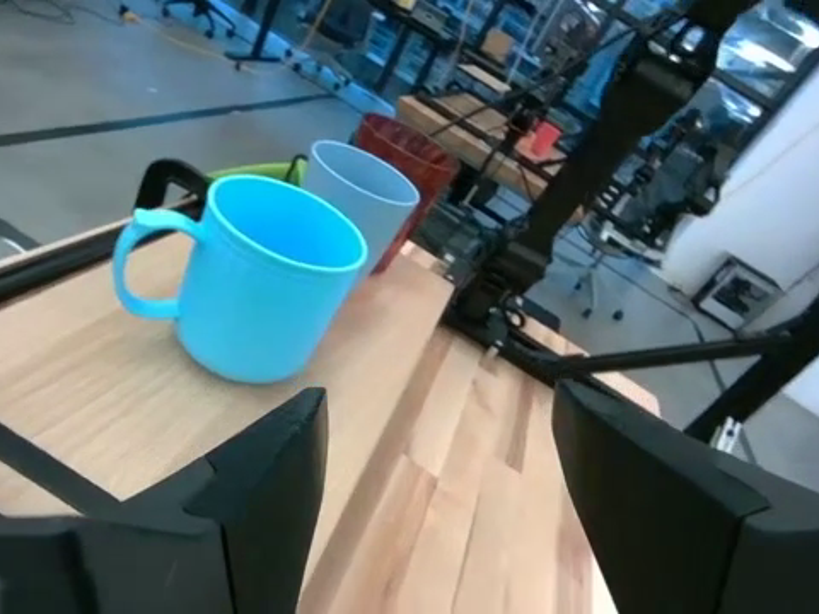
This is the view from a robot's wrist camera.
1. If a robot told to pick up whichever of the handle at 152,220 or the blue cup at 277,258 is on the right grabbed the wrong one, which did it grab?
The handle.
2. If the blue cup at 277,258 and the handle at 152,220 were packed into a tray keeping their left-to-right order from the photo, which end would the handle at 152,220 go in, right or left?
Left.
